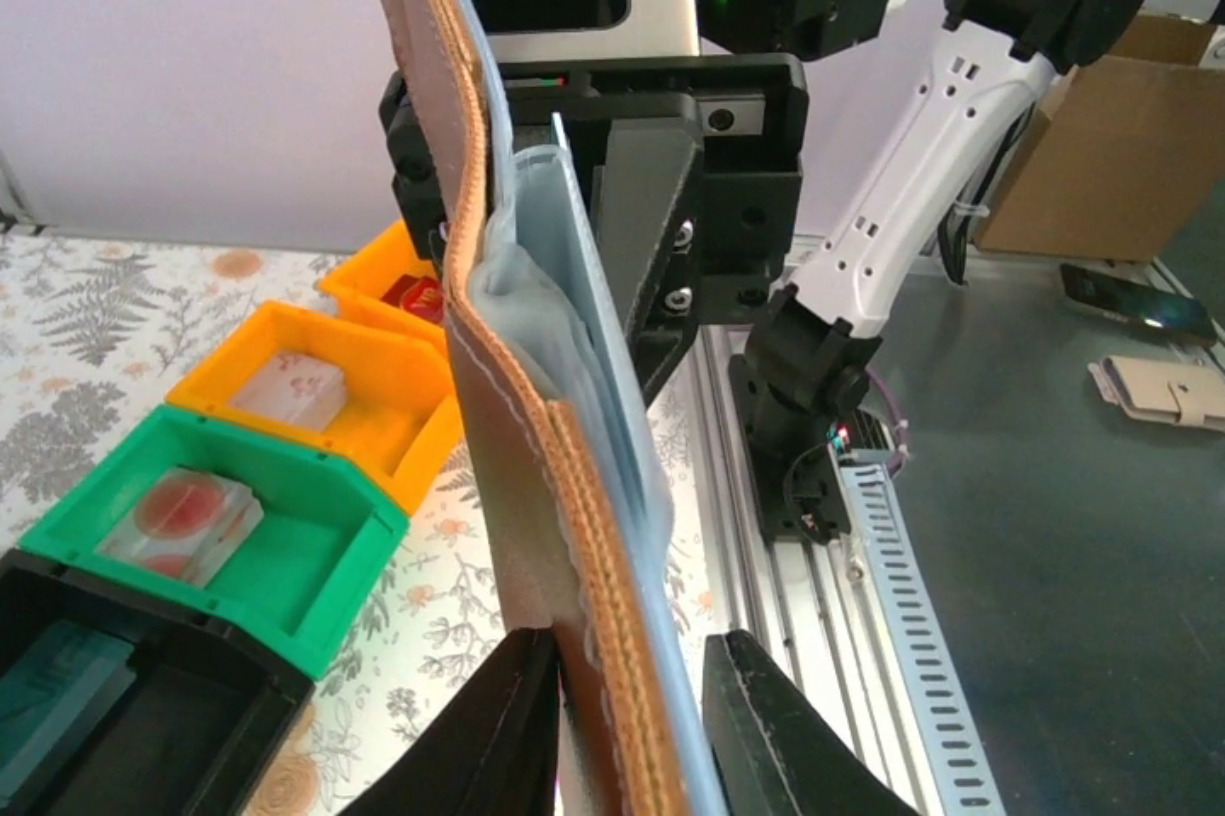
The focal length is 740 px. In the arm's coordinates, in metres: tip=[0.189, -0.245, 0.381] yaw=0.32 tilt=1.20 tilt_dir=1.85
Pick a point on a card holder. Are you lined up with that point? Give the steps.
Card holder: pixel (579, 563)
Where the gripper would land, going straight down: (634, 672)
Error right in the image ≈ -0.008 m
Error up in the image ≈ 0.003 m
Image right, in the arm's axes = (cos(yaw), sin(yaw)) = (cos(0.32), sin(0.32)) = (0.949, 0.315)
Image up, in the arm's axes = (-sin(yaw), cos(yaw)) = (-0.315, 0.949)
Move = error right × image right + error up × image up = -0.008 × (0.949, 0.315) + 0.003 × (-0.315, 0.949) = (-0.009, 0.000) m
New position = tip + move = (0.189, -0.245) + (-0.009, 0.000) = (0.180, -0.245) m
Length of the move = √((-0.009)² + 0.000²) = 0.009 m
Lined up (within 0.02 m)? 0.009 < 0.02, so yes
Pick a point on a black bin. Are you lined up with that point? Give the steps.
Black bin: pixel (152, 616)
Where the gripper would land, going straight down: (634, 672)
Error right in the image ≈ -0.235 m
Error up in the image ≈ 0.150 m
Image right, in the arm's axes = (cos(yaw), sin(yaw)) = (cos(0.32), sin(0.32)) = (0.949, 0.315)
Image up, in the arm's axes = (-sin(yaw), cos(yaw)) = (-0.315, 0.949)
Move = error right × image right + error up × image up = -0.235 × (0.949, 0.315) + 0.150 × (-0.315, 0.949) = (-0.270, 0.068) m
New position = tip + move = (0.189, -0.245) + (-0.270, 0.068) = (-0.081, -0.177) m
Length of the move = √((-0.270)² + 0.068²) = 0.278 m
Lined up (within 0.02 m)? 0.278 ≥ 0.02, so no
